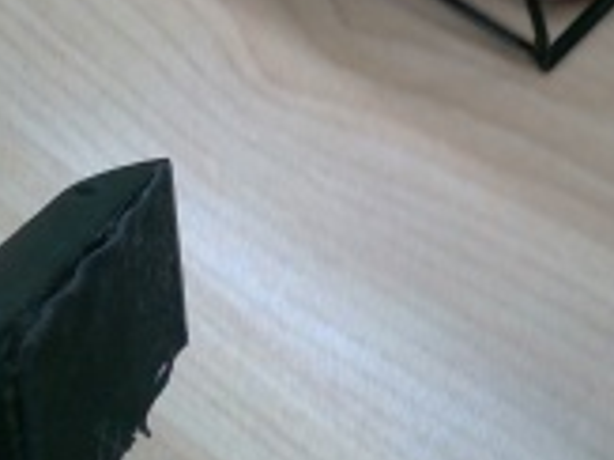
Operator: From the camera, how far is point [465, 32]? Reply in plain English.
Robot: About 8.0 inches from the camera.
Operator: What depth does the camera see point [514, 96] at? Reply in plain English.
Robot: I'd say 7.5 inches.
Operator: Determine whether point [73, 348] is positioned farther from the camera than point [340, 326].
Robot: No
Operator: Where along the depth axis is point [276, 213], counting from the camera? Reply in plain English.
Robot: Point [276, 213] sits about 7.3 inches away.
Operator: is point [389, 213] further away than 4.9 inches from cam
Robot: Yes
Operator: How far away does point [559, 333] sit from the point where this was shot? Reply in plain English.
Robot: Close to 6.4 inches.
